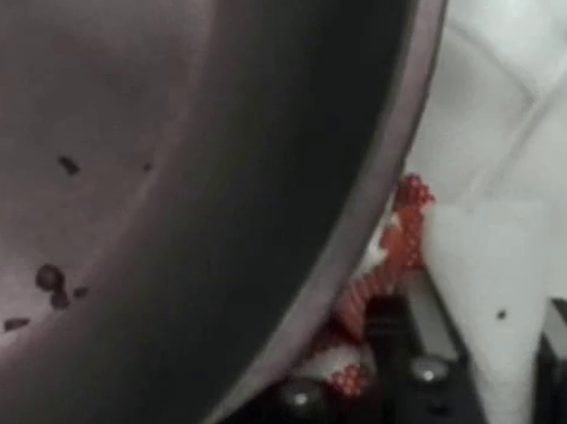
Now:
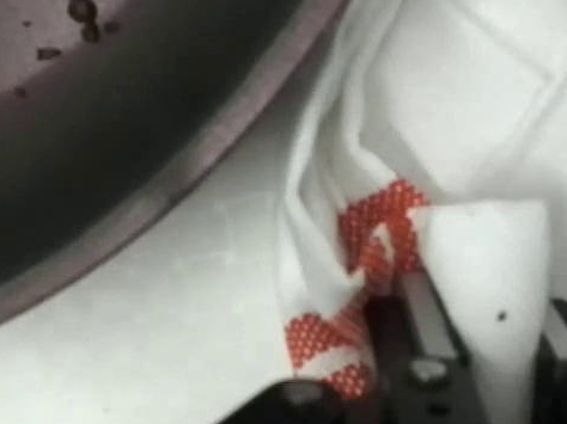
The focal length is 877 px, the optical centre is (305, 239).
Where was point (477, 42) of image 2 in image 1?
hidden
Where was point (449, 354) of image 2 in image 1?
on the gripper
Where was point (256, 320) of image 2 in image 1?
out of view
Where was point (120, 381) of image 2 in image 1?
out of view
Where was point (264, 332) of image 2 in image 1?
out of view
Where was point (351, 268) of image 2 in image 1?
out of view
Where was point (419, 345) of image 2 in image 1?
on the gripper
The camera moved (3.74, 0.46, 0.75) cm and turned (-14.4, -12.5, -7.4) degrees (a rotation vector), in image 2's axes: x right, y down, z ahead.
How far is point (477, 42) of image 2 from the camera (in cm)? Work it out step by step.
Same point in image 1: hidden, so can't triangulate
Depth ≈ 17.9 cm
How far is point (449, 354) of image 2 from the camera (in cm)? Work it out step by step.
Same point in image 1: it moves with the camera, so can't triangulate
Depth ≈ 13.6 cm
